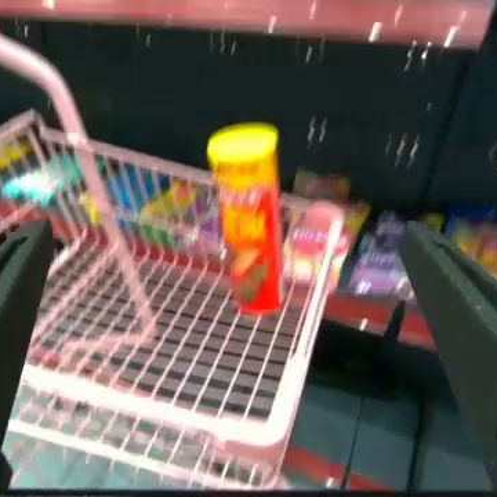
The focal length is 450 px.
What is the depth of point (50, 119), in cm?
114.2
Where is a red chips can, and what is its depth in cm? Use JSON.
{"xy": [253, 220], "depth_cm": 45.8}
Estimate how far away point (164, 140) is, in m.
1.021
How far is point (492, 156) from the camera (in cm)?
77.3
